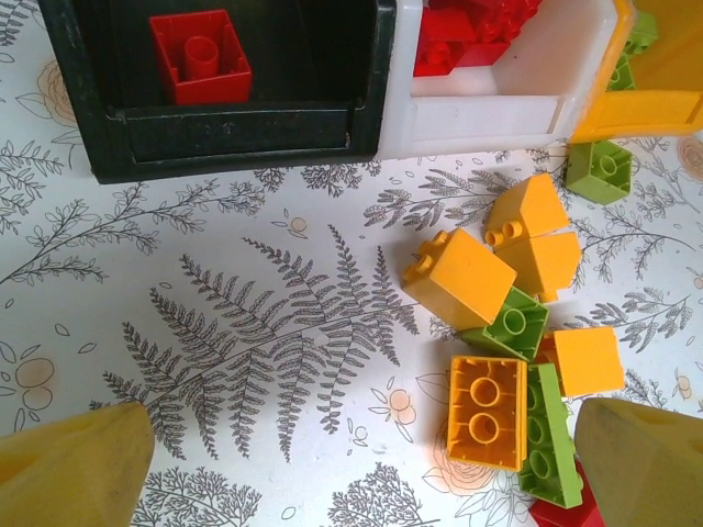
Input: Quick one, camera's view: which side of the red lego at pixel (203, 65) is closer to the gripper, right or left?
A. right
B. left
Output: A
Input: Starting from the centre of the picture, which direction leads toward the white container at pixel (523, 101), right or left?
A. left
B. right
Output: B
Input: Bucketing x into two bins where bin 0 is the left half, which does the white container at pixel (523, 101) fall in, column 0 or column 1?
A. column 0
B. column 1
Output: B
